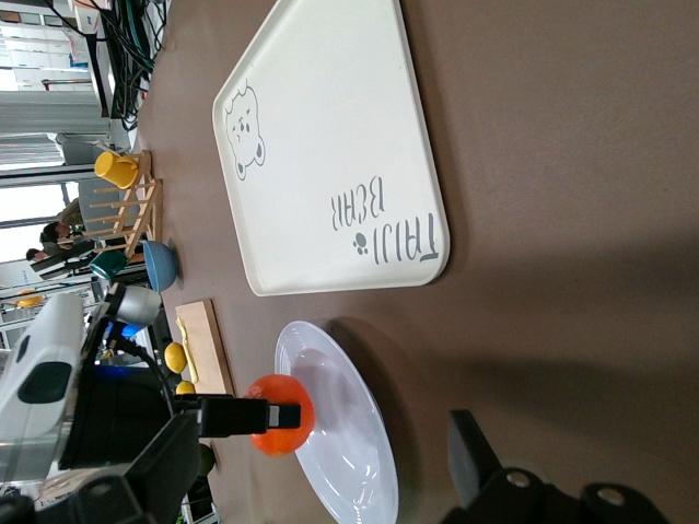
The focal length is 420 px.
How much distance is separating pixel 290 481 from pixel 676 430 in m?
0.587

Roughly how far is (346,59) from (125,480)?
0.311m

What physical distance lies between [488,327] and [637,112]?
142mm

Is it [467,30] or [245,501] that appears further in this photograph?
[245,501]

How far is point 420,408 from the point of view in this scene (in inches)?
13.41

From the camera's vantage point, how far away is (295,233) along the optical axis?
1.498 feet

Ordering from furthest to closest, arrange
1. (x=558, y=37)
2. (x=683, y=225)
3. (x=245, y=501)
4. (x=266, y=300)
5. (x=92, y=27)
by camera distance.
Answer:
(x=92, y=27), (x=245, y=501), (x=266, y=300), (x=558, y=37), (x=683, y=225)

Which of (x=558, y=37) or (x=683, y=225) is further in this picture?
(x=558, y=37)

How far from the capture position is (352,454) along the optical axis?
1.420 ft

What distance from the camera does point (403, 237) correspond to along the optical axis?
1.031ft

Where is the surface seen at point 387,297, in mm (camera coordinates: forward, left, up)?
(349, -32, -29)

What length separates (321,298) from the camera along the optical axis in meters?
0.447

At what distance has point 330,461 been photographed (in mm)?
461

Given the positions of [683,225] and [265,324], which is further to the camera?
[265,324]

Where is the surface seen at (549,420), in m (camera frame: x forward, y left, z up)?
(0.241, -0.115, -0.091)

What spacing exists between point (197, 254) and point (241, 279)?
0.248 metres

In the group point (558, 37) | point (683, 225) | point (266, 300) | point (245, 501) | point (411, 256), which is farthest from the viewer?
point (245, 501)

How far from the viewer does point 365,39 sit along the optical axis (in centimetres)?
30.4

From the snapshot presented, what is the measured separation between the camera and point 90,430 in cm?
31.4

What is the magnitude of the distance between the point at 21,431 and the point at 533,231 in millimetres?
361

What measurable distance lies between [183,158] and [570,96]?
2.443 feet

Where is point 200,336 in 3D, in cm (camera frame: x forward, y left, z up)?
(90.3, 31.7, -15.9)

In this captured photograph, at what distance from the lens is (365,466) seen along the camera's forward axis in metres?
0.406
